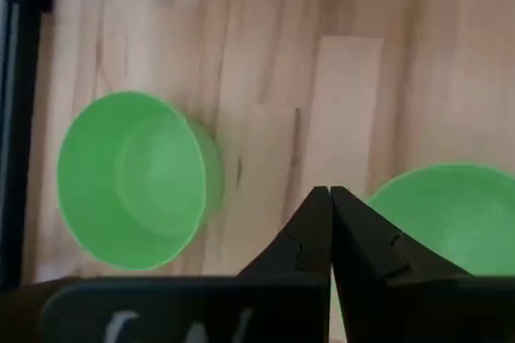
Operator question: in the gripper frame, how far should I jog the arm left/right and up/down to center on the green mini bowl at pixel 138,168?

0.137 metres to the left, 0.062 metres down

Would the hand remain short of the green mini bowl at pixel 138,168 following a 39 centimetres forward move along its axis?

no

